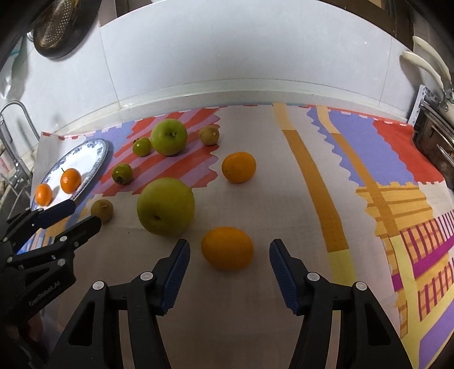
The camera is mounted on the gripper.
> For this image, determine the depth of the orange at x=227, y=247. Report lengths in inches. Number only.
4.5
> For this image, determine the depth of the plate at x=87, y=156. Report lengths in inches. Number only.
9.9
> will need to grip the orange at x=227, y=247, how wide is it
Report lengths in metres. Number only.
0.037
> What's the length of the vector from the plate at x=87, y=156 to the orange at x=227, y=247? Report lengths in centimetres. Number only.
32.6
